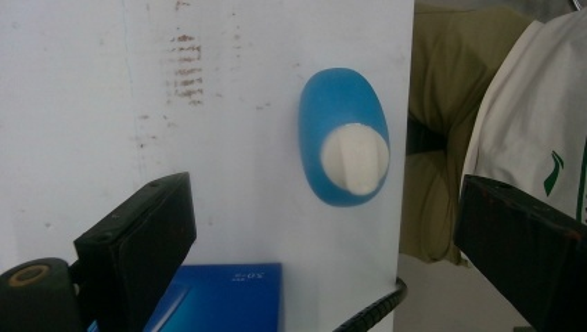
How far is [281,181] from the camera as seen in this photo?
1.127 feet

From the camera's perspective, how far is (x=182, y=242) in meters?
0.090

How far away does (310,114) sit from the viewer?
0.171 meters

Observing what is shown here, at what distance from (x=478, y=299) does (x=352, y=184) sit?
122.3 centimetres

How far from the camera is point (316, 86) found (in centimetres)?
17.8

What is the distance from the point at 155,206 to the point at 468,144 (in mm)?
449

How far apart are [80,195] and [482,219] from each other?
39.3 cm

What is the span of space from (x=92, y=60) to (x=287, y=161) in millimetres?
234

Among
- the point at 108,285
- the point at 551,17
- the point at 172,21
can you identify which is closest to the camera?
the point at 108,285

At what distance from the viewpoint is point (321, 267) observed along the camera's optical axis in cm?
36.2

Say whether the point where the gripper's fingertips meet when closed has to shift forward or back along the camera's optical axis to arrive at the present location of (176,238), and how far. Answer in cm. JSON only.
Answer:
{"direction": "back", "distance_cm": 2.7}

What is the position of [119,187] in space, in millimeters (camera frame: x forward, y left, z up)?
(340, 198, -23)

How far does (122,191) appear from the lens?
341mm

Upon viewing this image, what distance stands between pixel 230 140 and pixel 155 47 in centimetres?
12.4

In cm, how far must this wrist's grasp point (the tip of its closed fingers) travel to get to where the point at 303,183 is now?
23.2

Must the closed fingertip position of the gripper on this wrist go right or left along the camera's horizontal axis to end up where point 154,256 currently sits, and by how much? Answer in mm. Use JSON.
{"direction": "left", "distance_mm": 44}

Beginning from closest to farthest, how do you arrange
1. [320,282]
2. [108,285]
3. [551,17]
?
1. [108,285]
2. [320,282]
3. [551,17]

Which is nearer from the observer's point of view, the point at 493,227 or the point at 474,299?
the point at 493,227

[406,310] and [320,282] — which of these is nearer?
[320,282]

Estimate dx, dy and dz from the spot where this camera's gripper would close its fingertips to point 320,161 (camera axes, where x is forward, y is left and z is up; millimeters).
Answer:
(45, -4, 10)

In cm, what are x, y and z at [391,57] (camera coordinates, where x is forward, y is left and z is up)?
(32.4, -10.5, 11.9)

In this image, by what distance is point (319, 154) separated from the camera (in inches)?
6.36

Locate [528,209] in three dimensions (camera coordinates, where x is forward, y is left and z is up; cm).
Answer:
(7.2, -5.6, -1.0)

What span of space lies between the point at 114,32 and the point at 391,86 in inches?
11.82

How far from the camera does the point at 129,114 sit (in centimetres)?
32.7

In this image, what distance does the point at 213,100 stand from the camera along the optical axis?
0.326 meters
